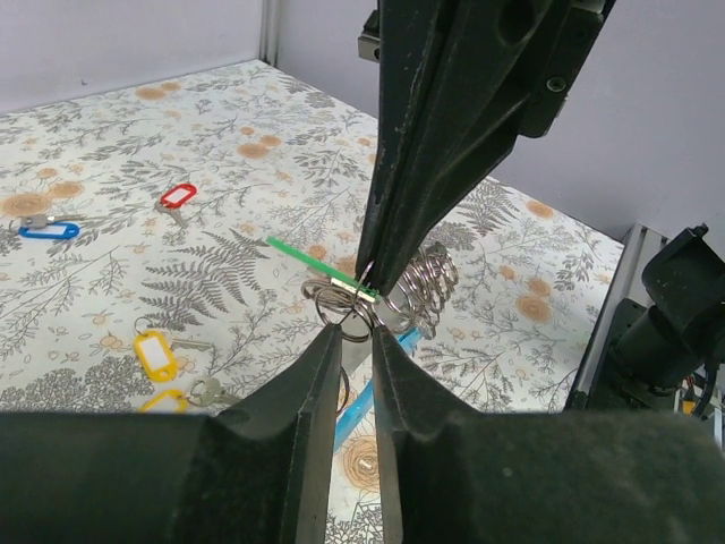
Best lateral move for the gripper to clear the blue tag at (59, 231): right.
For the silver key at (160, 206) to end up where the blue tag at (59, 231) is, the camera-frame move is 2.8 in to the left, 1.3 in down and 2.2 in back.
